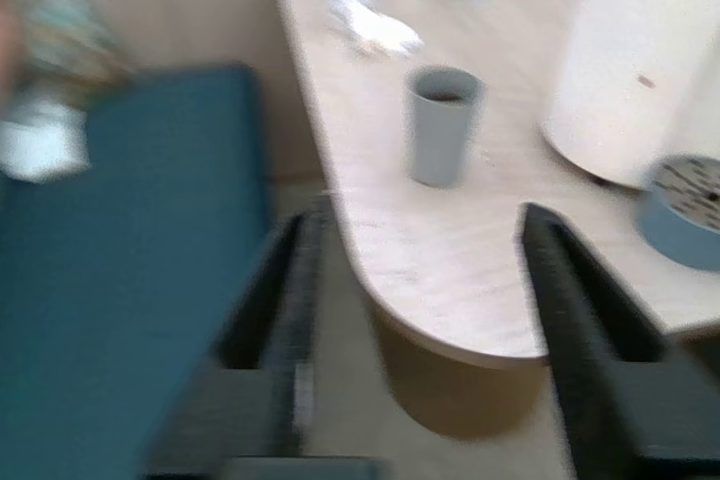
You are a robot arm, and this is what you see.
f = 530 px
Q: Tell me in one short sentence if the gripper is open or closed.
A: The gripper is open.
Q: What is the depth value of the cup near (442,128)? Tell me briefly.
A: Depth: 54.4 centimeters.
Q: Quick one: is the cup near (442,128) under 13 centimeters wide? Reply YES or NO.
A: YES
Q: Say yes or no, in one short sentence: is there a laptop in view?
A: No, there is no laptop in view.
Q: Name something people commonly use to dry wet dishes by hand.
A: A dish towel.
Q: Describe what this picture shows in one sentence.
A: A gripper's two dark fingers reach toward a pale, round-cornered table holding a grey cup, a large white cylindrical object and a round blue container, with a teal padded surface on the left.
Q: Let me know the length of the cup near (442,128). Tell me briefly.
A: I make the cup near (442,128) about 13.1 centimeters.
